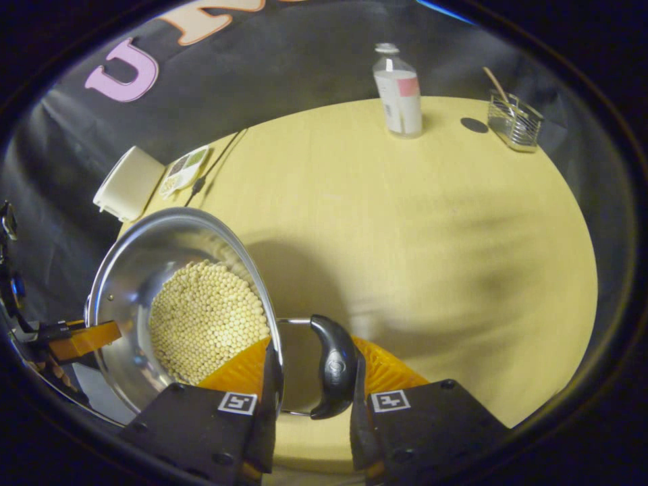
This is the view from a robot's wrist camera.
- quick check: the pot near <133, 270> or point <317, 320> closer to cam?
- Point <317, 320>
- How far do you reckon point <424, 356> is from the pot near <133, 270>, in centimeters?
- ~33.5 cm
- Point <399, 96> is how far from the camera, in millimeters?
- ~221 mm
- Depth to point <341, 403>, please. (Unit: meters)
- ~0.088 m
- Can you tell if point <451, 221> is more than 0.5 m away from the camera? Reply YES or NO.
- NO
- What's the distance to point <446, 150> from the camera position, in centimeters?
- ~26.8 cm
